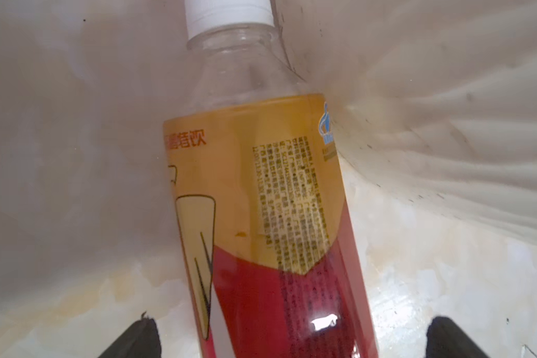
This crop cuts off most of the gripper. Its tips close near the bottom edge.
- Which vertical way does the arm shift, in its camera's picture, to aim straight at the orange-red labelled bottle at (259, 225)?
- up
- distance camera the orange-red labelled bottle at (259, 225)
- 9.5 cm
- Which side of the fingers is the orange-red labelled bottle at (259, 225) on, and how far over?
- 0.8 cm to the left
